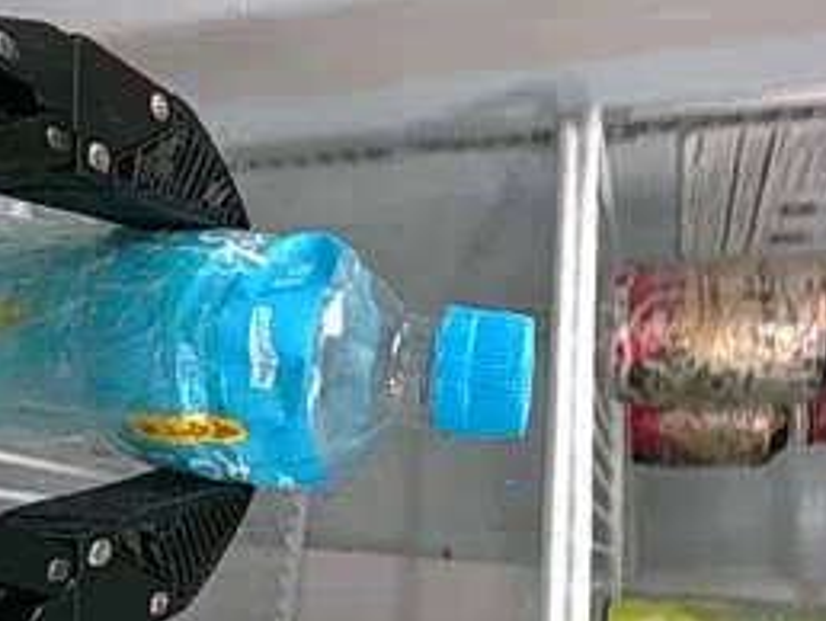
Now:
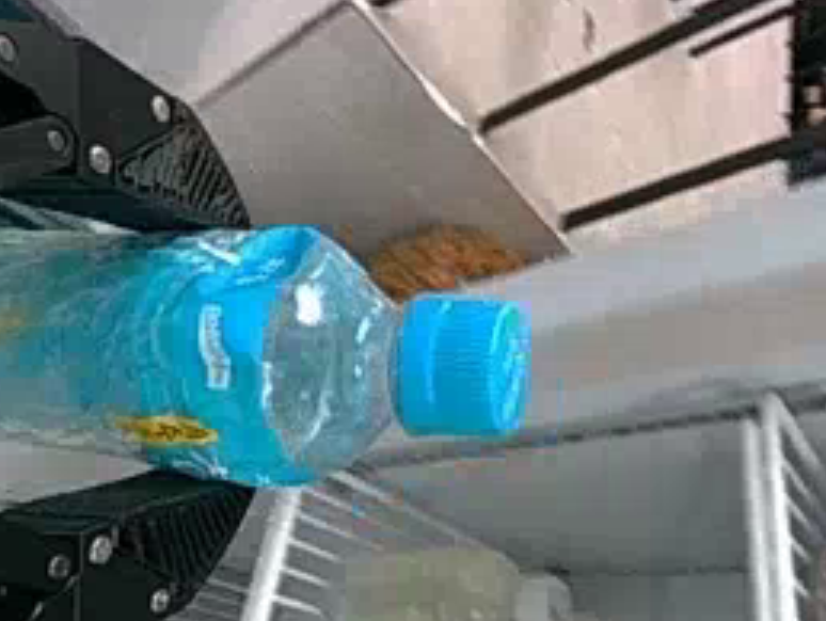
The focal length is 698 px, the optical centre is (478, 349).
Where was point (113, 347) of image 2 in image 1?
moved
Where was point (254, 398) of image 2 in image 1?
moved
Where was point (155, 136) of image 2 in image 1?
on the gripper
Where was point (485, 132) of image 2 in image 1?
out of view
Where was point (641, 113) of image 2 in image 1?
out of view
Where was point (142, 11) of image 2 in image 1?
out of view
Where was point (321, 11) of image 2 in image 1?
out of view
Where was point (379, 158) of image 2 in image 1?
out of view
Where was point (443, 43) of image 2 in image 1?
out of view
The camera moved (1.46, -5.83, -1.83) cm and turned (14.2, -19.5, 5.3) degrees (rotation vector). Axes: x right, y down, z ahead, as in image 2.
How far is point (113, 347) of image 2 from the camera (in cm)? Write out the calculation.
Same point in image 1: it moved, so can't triangulate
Depth by eye ≈ 15.7 cm
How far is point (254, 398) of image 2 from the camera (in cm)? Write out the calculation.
Same point in image 1: it moved, so can't triangulate
Depth by eye ≈ 14.5 cm
